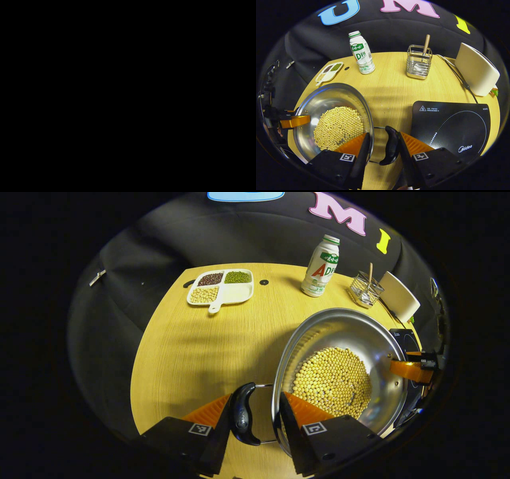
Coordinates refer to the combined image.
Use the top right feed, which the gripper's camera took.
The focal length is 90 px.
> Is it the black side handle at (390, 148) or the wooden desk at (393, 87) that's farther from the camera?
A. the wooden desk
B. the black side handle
A
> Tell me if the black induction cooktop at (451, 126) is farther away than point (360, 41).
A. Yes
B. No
B
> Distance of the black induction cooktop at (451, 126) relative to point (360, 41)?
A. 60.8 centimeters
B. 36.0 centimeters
B
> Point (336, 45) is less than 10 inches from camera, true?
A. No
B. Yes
A
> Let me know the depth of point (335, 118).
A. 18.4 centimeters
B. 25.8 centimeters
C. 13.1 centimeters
A
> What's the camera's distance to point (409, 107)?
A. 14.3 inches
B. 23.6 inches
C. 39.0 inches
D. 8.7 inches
D
